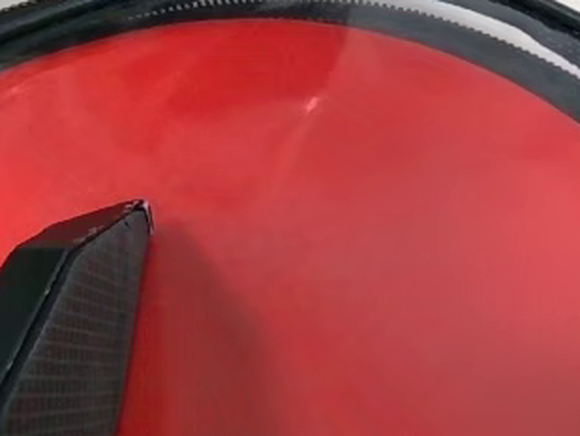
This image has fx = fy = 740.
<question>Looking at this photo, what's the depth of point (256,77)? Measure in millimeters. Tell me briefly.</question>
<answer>The camera is separated from point (256,77) by 120 millimeters.</answer>
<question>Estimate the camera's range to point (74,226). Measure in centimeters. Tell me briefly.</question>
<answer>From the viewpoint of this photo, point (74,226) is 8.9 centimeters away.</answer>
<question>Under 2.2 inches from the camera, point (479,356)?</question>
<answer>No</answer>
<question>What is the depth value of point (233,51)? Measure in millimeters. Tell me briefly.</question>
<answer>The z-distance from the camera to point (233,51) is 121 millimeters.</answer>
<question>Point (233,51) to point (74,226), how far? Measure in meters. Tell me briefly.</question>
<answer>Measured point to point, point (233,51) and point (74,226) are 0.046 meters apart.</answer>
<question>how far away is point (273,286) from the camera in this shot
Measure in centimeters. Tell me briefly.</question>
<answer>In this image, the depth of point (273,286) is roughly 10.2 centimeters.</answer>
